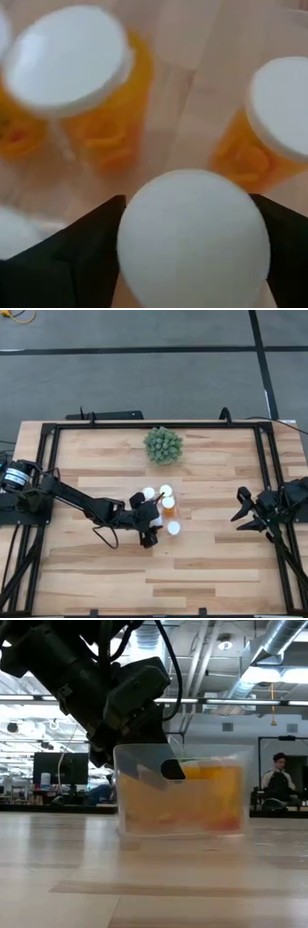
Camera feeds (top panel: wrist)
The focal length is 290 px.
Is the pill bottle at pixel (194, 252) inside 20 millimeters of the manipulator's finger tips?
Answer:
no
